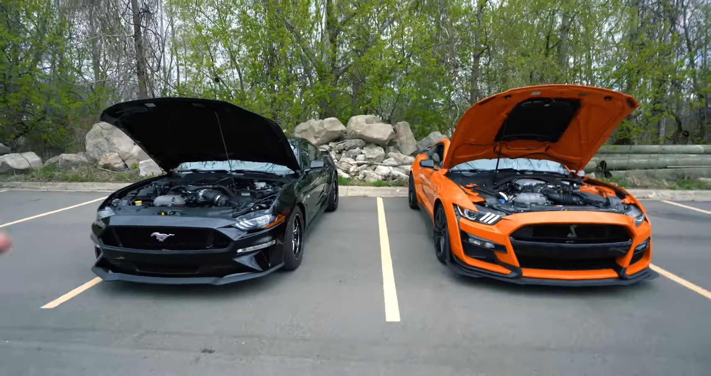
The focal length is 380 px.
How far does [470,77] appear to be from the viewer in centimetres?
1272

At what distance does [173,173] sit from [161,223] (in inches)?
75.0

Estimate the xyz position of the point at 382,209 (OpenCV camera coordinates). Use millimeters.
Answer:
(496, 388, 6906)

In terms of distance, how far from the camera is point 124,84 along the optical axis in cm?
1239

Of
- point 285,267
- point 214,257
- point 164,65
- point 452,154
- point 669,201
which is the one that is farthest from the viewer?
point 164,65

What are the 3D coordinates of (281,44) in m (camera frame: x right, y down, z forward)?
(-2.48, -4.80, 12.55)

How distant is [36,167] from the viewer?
10.9 metres

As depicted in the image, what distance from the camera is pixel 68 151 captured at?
1279cm

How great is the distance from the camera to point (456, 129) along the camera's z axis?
4.39 metres

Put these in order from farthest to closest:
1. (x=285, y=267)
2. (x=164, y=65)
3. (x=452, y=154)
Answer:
1. (x=164, y=65)
2. (x=452, y=154)
3. (x=285, y=267)

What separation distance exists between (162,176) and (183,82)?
932cm

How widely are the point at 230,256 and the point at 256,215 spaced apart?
43cm

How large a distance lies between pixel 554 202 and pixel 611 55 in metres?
8.71

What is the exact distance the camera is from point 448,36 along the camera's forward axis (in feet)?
39.3

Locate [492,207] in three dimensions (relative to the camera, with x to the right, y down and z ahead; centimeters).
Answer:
(131, 18, 359)

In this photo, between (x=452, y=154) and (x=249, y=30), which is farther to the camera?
(x=249, y=30)

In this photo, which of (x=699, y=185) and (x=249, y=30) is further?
(x=249, y=30)

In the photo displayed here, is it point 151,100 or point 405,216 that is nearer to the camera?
point 151,100

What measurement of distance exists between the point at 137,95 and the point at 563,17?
13.7 metres

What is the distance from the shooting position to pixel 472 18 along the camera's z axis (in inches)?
463

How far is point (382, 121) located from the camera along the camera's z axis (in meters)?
13.6

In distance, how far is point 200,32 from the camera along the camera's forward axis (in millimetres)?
12141

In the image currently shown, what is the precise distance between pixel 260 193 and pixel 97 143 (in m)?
9.88
